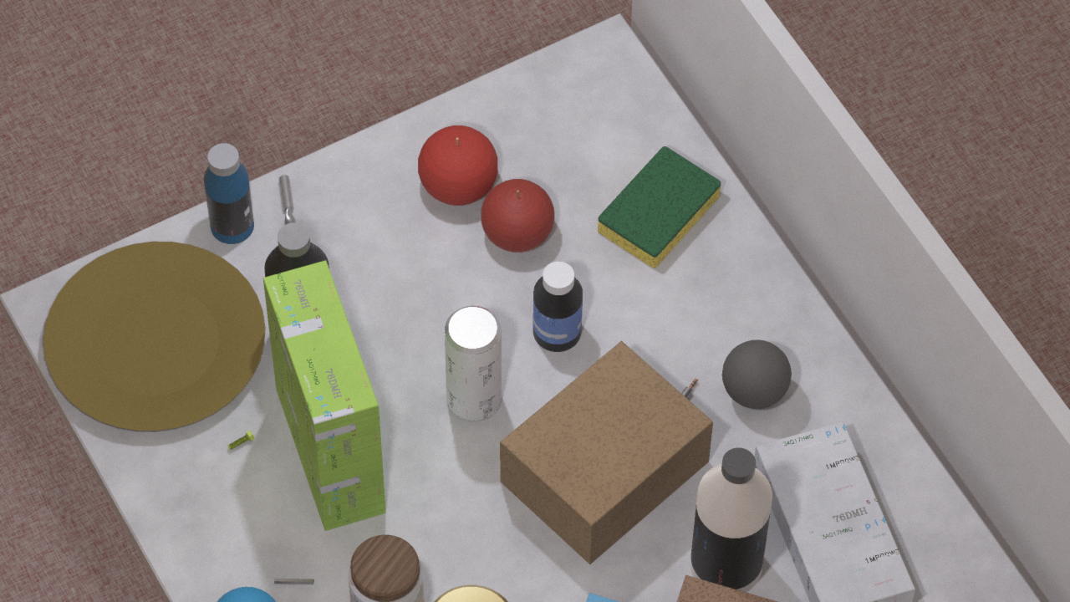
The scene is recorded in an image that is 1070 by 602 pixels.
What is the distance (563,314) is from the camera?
10.343 ft

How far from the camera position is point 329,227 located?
328.5 cm

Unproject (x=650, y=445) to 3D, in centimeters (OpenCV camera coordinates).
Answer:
(10.8, 13.4, 306.6)

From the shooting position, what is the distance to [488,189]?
327.1cm

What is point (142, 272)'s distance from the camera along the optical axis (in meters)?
3.244

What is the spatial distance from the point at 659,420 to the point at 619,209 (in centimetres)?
27.7

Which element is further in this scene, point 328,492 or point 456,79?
point 456,79

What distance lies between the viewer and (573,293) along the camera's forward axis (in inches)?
123.85

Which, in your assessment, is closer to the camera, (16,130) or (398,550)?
(398,550)

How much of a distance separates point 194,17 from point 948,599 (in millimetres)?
1839

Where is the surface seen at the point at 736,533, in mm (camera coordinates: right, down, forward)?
(181, 209, 2963)

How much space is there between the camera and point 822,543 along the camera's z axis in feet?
10.046

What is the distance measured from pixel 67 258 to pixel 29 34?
0.374m

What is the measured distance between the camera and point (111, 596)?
4.087 m

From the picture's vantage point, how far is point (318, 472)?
3.016 meters

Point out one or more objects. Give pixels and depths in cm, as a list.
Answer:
- bolt (242, 440): 314.9 cm
- bottle (557, 308): 314.6 cm

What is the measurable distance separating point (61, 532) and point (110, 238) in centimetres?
43.9

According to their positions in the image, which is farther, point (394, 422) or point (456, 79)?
point (456, 79)
